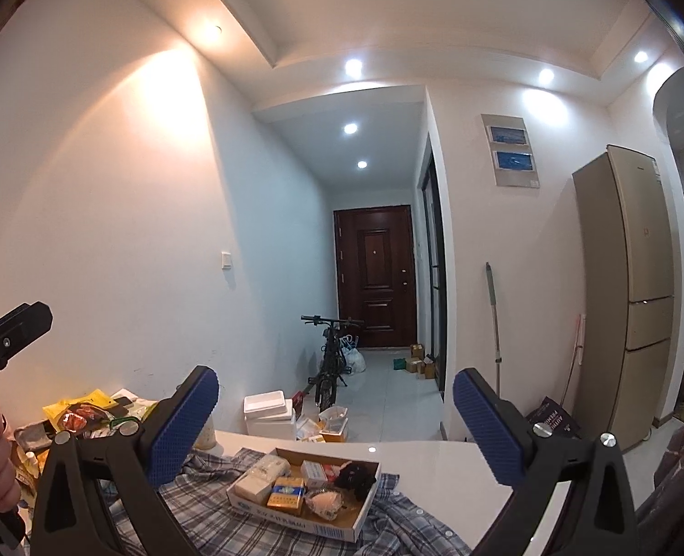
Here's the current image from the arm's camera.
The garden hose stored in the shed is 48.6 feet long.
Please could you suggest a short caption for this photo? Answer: Home hallway seen from a cluttered table
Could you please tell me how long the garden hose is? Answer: 48.6 feet
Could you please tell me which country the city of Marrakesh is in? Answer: Marrakesh is in Morocco.
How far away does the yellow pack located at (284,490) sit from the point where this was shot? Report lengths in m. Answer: 0.37
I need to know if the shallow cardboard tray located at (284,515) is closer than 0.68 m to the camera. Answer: yep
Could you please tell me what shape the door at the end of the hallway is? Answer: The door is an upright rectangle.
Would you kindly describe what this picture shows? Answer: It shows the inside of a home, with a box of small items on a checked cloth in front, a bicycle in a hallway leading to a dark door, and a tall fridge on the right.
